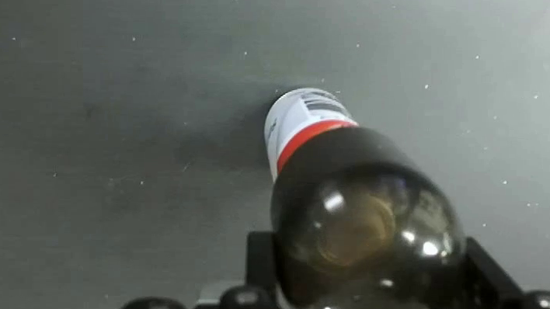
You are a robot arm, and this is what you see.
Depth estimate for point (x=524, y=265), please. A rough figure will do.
Approximately 16in.
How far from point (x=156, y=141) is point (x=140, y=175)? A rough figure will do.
It comes to 1in.
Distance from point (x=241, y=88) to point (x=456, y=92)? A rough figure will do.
5in
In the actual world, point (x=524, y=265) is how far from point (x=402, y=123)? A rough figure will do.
My estimate is 6in.
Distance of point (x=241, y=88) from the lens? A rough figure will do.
Roughly 14in.
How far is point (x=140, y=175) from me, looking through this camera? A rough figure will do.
Roughly 14in from the viewpoint.
